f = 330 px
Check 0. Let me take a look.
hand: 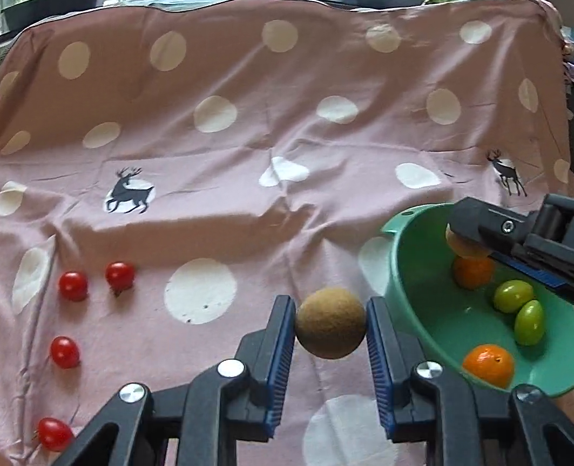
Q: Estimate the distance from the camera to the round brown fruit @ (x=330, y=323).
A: 4.3 in
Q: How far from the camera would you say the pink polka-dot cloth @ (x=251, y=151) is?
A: 17.5 in
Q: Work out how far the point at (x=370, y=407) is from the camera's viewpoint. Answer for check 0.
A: 7.7 in
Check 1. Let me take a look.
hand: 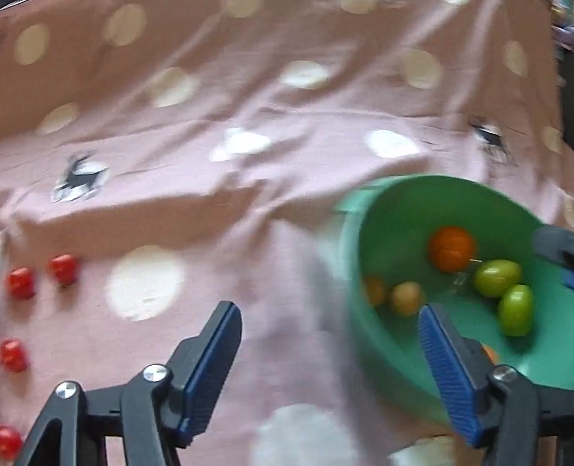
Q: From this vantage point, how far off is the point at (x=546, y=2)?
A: 14.4 in
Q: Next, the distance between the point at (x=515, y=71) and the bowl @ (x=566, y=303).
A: 17.5 in
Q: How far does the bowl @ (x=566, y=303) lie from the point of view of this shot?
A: 7.6 in
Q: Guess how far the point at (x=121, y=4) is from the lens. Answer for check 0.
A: 17.2 in
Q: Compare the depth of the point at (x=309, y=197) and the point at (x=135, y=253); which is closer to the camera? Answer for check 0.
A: the point at (x=135, y=253)
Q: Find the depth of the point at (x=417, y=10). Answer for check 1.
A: 18.0 in
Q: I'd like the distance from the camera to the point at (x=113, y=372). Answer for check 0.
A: 8.9 in
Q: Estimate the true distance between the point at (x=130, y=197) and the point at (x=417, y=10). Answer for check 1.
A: 21.4 in
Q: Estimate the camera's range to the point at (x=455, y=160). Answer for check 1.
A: 15.9 in
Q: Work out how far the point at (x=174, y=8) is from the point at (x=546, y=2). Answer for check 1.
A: 26.6 in
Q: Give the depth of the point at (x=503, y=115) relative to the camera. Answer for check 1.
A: 17.5 in
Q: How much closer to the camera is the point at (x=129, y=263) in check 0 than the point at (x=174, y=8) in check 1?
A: 4.7 in
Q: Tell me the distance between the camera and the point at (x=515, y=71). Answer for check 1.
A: 16.6 in
